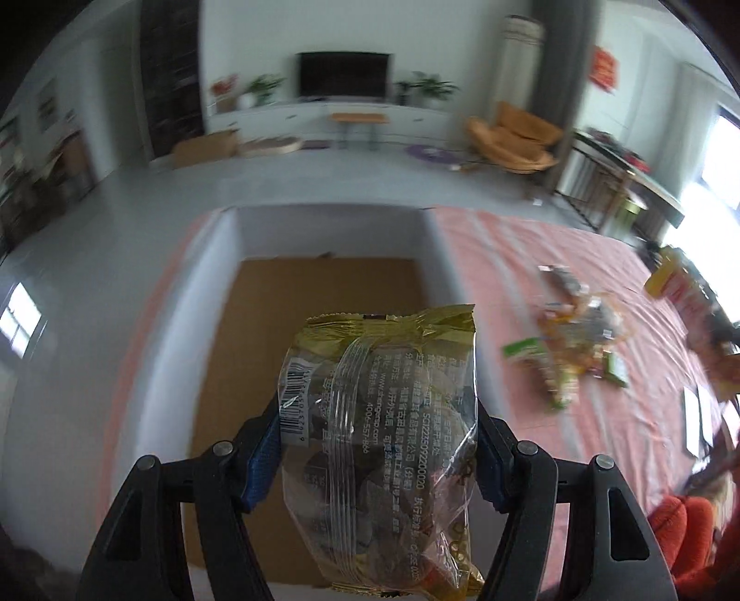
(1) How far does the spot at column 138, row 344 lie from the point of view of this shot? A rough figure will do. Tell me briefly.
Solution: The estimated depth of the spot at column 138, row 344 from the camera is 0.3 meters.
(2) How far does the spot at column 519, row 200 lie from the point of view of this shot? A rough figure will do. Tell me briefly.
Solution: The estimated depth of the spot at column 519, row 200 from the camera is 1.9 meters.
(3) How far does the spot at column 539, row 196 lie from the point of view of this shot? A rough figure will do. Tell me briefly.
Solution: The estimated depth of the spot at column 539, row 196 from the camera is 2.0 meters.
(4) How far does the spot at column 574, row 392 lie from the point of view of this shot? A rough figure will do. Tell me briefly.
Solution: The estimated depth of the spot at column 574, row 392 from the camera is 0.3 meters.
(5) How far does the spot at column 438, row 176 lie from the point of view of this shot? A rough figure will do. Tell me briefly.
Solution: The estimated depth of the spot at column 438, row 176 from the camera is 2.0 meters.
(6) How far does the spot at column 519, row 153 lie from the point of view of this shot? A rough figure will do. Tell me briefly.
Solution: The estimated depth of the spot at column 519, row 153 from the camera is 1.7 meters.
